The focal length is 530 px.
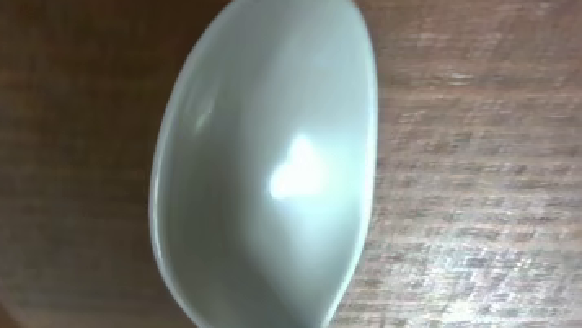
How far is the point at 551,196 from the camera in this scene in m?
0.087

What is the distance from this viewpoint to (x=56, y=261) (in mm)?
84

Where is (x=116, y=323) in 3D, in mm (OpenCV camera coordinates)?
(-31, 28, 89)

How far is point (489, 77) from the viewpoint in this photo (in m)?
0.079

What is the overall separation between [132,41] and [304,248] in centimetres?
4.0

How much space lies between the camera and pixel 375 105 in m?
0.078

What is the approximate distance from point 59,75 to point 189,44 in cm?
1.9

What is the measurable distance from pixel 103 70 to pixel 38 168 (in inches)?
0.74

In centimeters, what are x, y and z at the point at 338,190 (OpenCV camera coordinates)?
(0.7, 0.4, 8.0)

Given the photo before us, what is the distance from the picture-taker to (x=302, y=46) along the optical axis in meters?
0.073

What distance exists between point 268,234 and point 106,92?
3.2cm

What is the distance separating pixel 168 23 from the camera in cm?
7.3

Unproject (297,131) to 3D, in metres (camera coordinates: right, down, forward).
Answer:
(0.001, -0.005, 0.076)

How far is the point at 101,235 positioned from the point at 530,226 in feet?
0.229

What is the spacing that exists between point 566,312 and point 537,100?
4.0 centimetres

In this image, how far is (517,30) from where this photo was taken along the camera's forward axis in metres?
0.077

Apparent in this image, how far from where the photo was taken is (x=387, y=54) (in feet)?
0.253

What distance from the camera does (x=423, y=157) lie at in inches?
3.26
